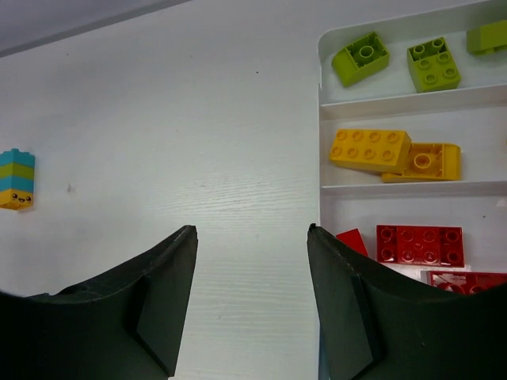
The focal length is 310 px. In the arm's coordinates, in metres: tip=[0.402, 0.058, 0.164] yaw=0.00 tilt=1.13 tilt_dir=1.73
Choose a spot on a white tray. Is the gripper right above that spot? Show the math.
White tray: at (465, 116)
Going straight down, the gripper lands at: (306, 250)
Error right in the image ≈ 0.148 m
Error up in the image ≈ 0.114 m
Image right, in the arm's axes = (cos(yaw), sin(yaw)) = (cos(0.00), sin(0.00)) = (1.000, 0.000)
Image up, in the arm's axes = (-sin(yaw), cos(yaw)) = (0.000, 1.000)
Move = error right × image right + error up × image up = 0.148 × (1.000, 0.000) + 0.114 × (0.000, 1.000) = (0.148, 0.114) m
Goal = tip + move = (0.402, 0.058) + (0.148, 0.114) = (0.550, 0.172) m
Distance to move = √(0.148² + 0.114²) = 0.187 m
Lined up (within 0.02 m)? 0.187 ≥ 0.02, so no
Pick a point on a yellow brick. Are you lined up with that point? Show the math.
Yellow brick: at (361, 150)
Going straight down, the gripper lands at: (306, 250)
Error right in the image ≈ 0.057 m
Error up in the image ≈ 0.083 m
Image right, in the arm's axes = (cos(yaw), sin(yaw)) = (cos(0.00), sin(0.00)) = (1.000, 0.000)
Image up, in the arm's axes = (-sin(yaw), cos(yaw)) = (0.000, 1.000)
Move = error right × image right + error up × image up = 0.057 × (1.000, 0.000) + 0.083 × (0.000, 1.000) = (0.057, 0.083) m
Goal = tip + move = (0.402, 0.058) + (0.057, 0.083) = (0.459, 0.141) m
Distance to move = √(0.057² + 0.083²) = 0.101 m
Lined up (within 0.02 m)? 0.101 ≥ 0.02, so no
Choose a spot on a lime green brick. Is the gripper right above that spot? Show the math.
Lime green brick: at (365, 57)
Going straight down, the gripper lands at: (306, 250)
Error right in the image ≈ 0.069 m
Error up in the image ≈ 0.179 m
Image right, in the arm's axes = (cos(yaw), sin(yaw)) = (cos(0.00), sin(0.00)) = (1.000, 0.000)
Image up, in the arm's axes = (-sin(yaw), cos(yaw)) = (0.000, 1.000)
Move = error right × image right + error up × image up = 0.069 × (1.000, 0.000) + 0.179 × (0.000, 1.000) = (0.069, 0.179) m
Goal = tip + move = (0.402, 0.058) + (0.069, 0.179) = (0.471, 0.237) m
Distance to move = √(0.069² + 0.179²) = 0.192 m
Lined up (within 0.02 m)? 0.192 ≥ 0.02, so no
